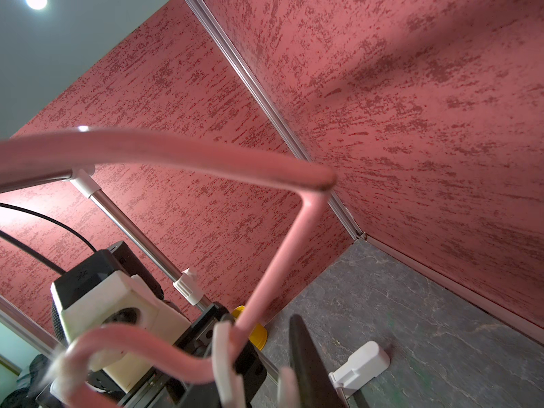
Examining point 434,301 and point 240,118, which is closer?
point 434,301

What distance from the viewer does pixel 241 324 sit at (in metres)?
0.099

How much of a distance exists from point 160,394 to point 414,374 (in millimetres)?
496

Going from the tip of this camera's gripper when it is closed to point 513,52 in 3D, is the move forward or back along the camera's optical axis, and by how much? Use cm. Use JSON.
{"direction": "forward", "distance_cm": 8.7}

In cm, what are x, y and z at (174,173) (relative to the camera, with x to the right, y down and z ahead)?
(-32.1, -9.5, 73.7)

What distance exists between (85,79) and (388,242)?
40.29 inches

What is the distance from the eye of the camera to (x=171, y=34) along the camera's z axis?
66.6 centimetres

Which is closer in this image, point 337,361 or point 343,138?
point 343,138

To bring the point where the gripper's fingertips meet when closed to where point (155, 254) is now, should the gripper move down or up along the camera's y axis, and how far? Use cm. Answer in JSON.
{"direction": "down", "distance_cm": 2.8}

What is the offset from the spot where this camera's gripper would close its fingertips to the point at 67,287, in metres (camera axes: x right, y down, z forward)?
(-0.104, -0.008, 0.020)

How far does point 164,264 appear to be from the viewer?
375 millimetres

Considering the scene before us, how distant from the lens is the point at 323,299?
0.741m

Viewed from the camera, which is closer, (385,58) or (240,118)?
(385,58)

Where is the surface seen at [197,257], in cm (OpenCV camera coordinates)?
(-26.6, 17.4, 80.1)

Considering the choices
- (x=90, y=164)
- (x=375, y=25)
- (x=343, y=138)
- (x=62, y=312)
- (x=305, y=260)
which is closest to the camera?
(x=90, y=164)

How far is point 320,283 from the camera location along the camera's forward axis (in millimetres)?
805

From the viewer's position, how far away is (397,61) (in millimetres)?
267

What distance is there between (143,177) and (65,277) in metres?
0.681

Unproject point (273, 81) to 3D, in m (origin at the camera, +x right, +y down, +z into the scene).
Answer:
(0.004, -0.308, 0.611)

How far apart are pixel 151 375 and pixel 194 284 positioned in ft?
0.827

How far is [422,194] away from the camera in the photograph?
410 mm

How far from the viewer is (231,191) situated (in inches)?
31.00

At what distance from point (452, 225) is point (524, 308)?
174 mm

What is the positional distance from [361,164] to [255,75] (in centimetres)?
41.5

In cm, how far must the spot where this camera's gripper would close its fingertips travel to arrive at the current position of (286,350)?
69.0

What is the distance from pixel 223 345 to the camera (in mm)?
76

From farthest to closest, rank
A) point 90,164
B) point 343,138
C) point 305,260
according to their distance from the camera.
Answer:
point 305,260, point 343,138, point 90,164
